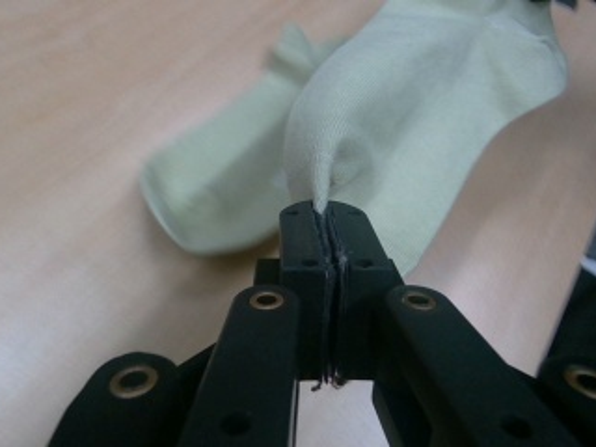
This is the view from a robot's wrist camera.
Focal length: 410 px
The distance from the camera to pixel (542, 306) comes out to twenty-two centimetres.
When pixel (121, 176) and pixel (159, 412) are compared by distance to the camera, the closer is pixel (159, 412).
Taking depth into account, pixel (183, 142) and pixel (159, 412) are eighteen centimetres apart.
The direct distance between pixel (187, 183) and pixel (542, 306) works out to twenty centimetres.
The camera is separated from pixel (183, 142) by twenty-two centimetres.
